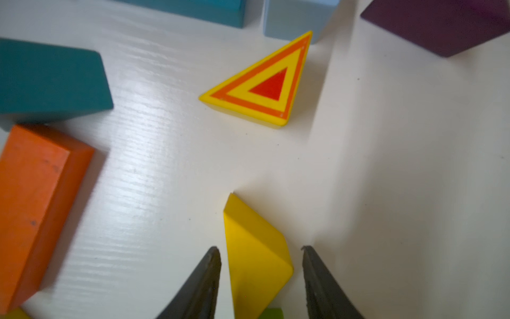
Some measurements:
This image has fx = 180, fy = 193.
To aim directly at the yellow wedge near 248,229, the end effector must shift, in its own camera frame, up.
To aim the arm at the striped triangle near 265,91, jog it 0 in to the right and 3 in up.
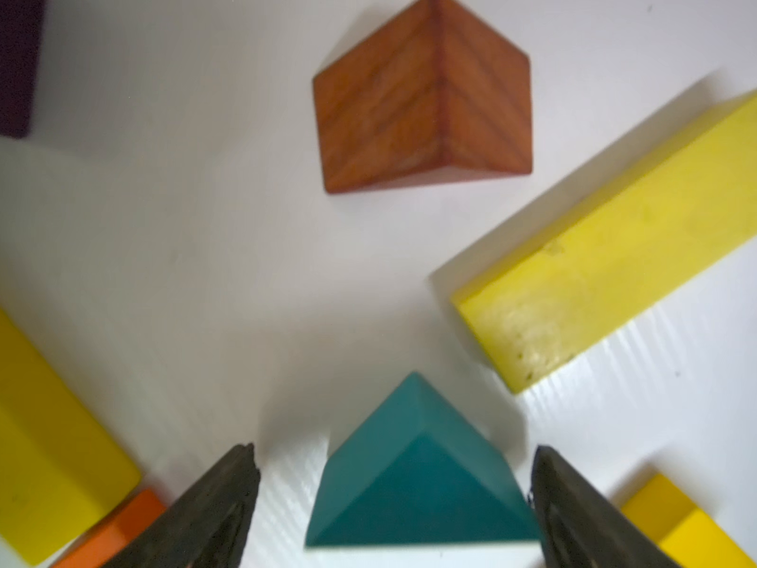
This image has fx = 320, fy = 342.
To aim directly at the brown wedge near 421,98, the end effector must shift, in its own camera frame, up.
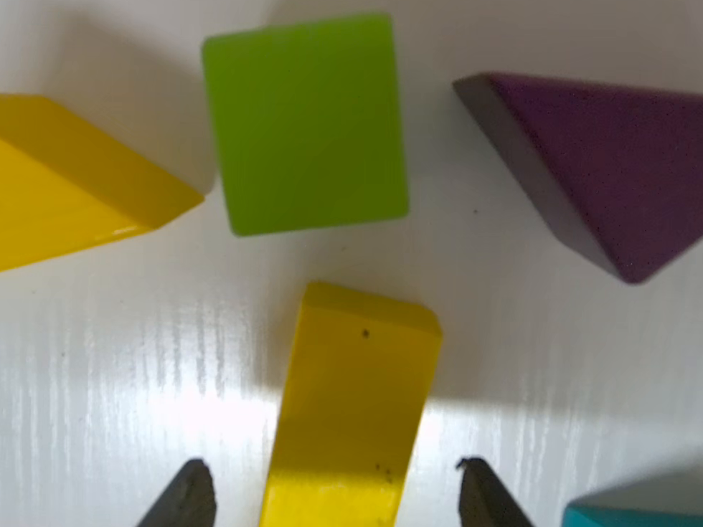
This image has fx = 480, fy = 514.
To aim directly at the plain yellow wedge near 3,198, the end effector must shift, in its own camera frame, up.
